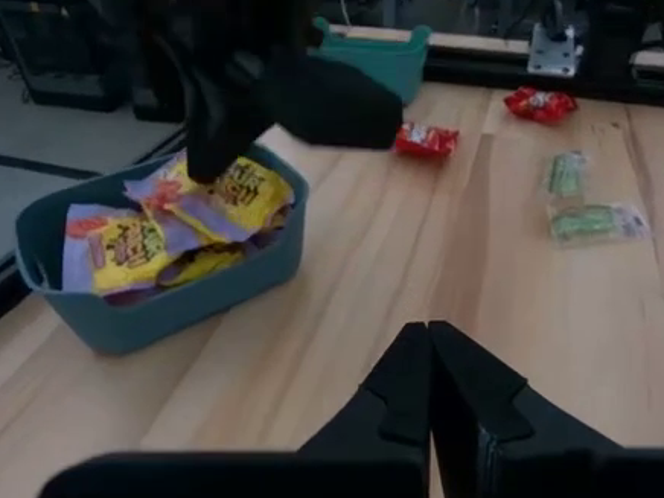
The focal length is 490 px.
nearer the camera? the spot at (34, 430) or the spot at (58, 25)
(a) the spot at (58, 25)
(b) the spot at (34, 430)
(b) the spot at (34, 430)
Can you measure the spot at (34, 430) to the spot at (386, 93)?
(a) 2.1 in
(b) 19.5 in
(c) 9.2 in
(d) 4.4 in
(c) 9.2 in
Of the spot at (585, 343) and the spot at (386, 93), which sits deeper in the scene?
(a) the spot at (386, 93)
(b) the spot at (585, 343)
(b) the spot at (585, 343)
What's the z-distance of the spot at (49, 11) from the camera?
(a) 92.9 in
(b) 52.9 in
(a) 92.9 in
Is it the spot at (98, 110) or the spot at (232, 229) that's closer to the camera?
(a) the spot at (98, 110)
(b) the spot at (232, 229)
(b) the spot at (232, 229)
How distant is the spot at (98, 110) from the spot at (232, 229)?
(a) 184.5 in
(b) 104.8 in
(b) 104.8 in
